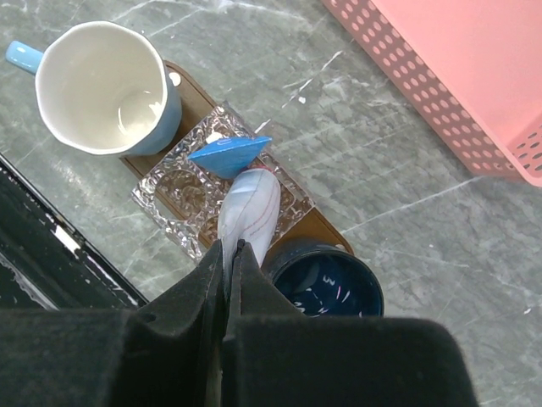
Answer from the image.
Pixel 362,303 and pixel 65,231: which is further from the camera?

pixel 65,231

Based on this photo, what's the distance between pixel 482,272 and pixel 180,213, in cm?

32.8 centimeters

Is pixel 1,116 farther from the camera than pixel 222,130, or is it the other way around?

pixel 1,116

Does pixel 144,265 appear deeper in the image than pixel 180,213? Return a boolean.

true

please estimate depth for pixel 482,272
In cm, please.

40.4 centimeters

